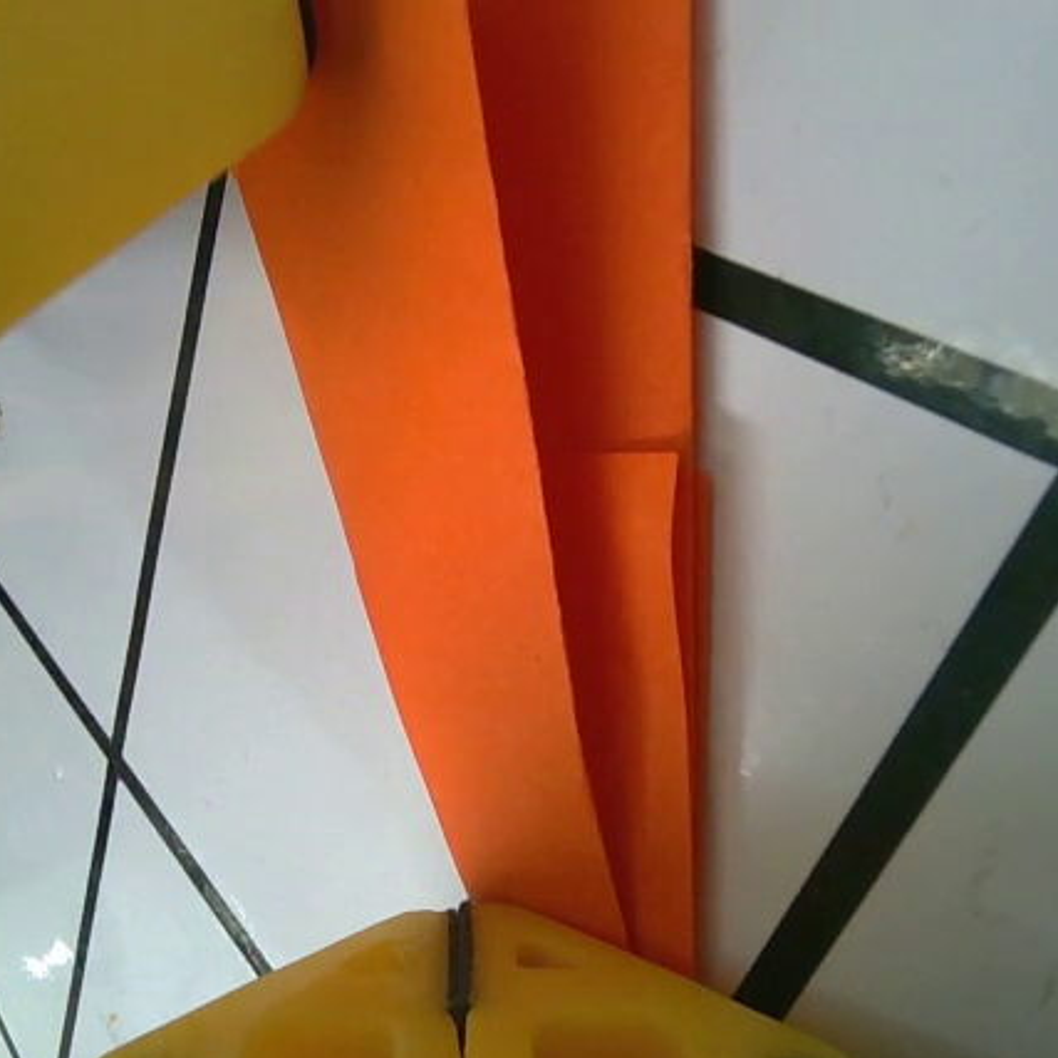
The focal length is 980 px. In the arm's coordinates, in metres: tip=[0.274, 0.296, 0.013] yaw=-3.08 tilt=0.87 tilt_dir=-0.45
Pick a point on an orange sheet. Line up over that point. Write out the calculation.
Orange sheet: at (469, 209)
Spot straight below the gripper: (502, 949)
Offset right in the picture ≈ 0.007 m, after correcting for the viewing angle (in raw pixels, the point is left of the landing spot)
Offset up in the picture ≈ 0.067 m
Picture right, in the arm's axes = (cos(yaw), sin(yaw)) = (cos(-3.08), sin(-3.08)) = (-0.998, -0.062)
Picture up, in the arm's axes = (-sin(yaw), cos(yaw)) = (0.062, -0.998)
Move = offset right · picture right + offset up · picture up = 0.007 · (-0.998, -0.062) + 0.067 · (0.062, -0.998) = (-0.003, -0.067) m
Goal = tip + move = (0.274, 0.296) + (-0.003, -0.067) = (0.271, 0.229) m
Length of the move = √((-0.003)² + (-0.067)²) = 0.067 m
Lined up before the move (within 0.02 m)? 0.067 ≥ 0.02, so no
